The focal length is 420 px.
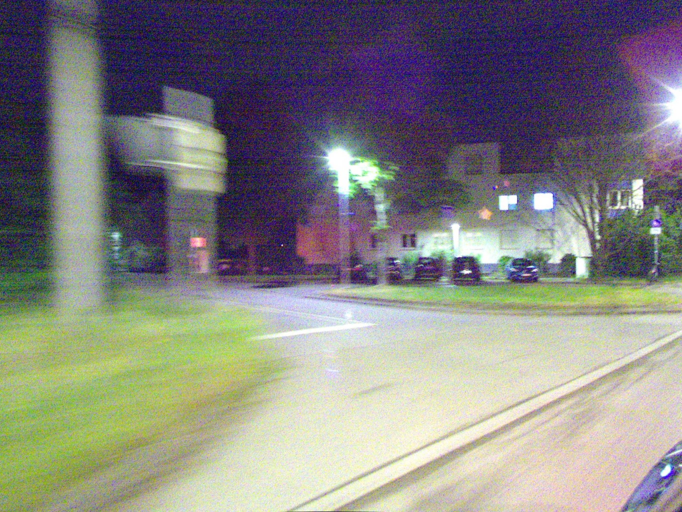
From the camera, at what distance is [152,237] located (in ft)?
161

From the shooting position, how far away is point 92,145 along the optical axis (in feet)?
23.3

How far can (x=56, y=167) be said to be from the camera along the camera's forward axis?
50.4 feet

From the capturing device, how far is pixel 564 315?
11468 mm

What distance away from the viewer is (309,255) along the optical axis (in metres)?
39.8

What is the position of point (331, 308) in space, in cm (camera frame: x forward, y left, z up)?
(1441, 32, -172)

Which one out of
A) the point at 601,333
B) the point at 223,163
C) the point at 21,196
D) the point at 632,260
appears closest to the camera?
the point at 601,333

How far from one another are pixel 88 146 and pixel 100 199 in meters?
7.68

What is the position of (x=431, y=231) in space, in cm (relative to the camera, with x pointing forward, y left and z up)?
(3731, -791, 206)

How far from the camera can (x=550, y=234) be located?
3541cm

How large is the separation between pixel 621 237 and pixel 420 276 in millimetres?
12108

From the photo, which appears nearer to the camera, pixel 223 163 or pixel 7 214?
pixel 7 214

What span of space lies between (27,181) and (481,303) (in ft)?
41.3

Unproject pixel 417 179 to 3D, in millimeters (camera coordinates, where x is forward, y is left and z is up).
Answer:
(18620, -3336, 3219)

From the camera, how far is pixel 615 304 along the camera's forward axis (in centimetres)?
1235

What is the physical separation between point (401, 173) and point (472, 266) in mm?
10278

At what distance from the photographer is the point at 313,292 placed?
2027 cm

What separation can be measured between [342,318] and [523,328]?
478cm

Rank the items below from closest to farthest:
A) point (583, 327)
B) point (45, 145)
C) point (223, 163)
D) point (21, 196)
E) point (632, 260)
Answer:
point (583, 327)
point (21, 196)
point (45, 145)
point (632, 260)
point (223, 163)

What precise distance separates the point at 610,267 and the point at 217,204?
25882 millimetres

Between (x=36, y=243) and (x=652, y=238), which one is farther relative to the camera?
(x=652, y=238)

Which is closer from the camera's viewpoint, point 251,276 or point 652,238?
point 652,238

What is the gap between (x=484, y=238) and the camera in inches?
1438
